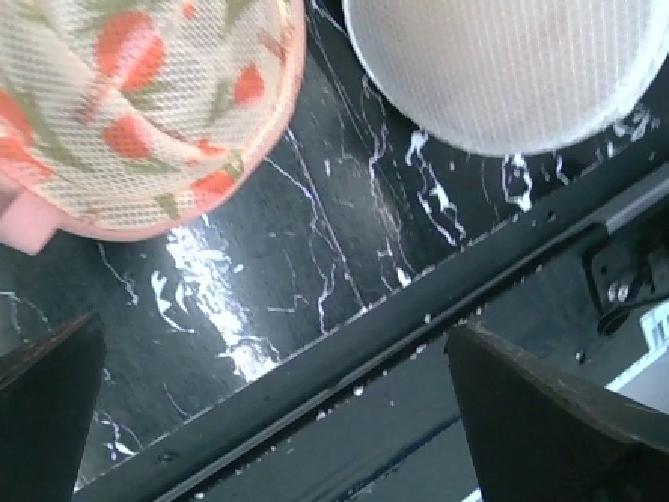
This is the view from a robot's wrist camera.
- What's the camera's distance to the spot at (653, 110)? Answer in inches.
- around 17.7 in
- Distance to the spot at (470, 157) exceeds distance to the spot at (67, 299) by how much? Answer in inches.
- around 3.9 in
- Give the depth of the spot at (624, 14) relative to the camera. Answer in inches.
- around 9.8 in
